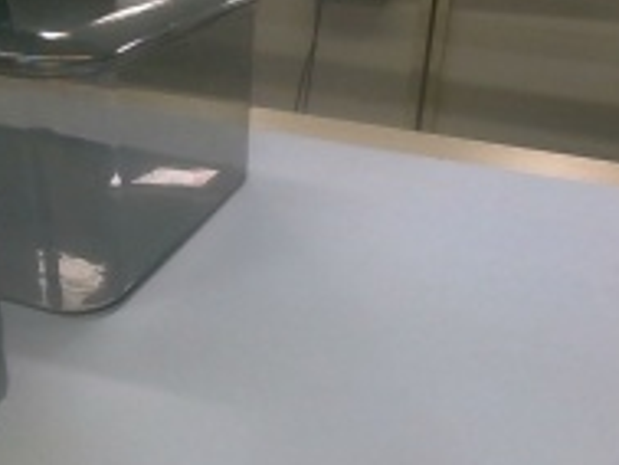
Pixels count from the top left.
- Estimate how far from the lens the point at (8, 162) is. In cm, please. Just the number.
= 24.3
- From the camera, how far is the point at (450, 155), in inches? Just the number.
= 19.8
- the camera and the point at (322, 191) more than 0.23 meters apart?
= yes
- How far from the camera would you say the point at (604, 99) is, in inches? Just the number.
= 57.9
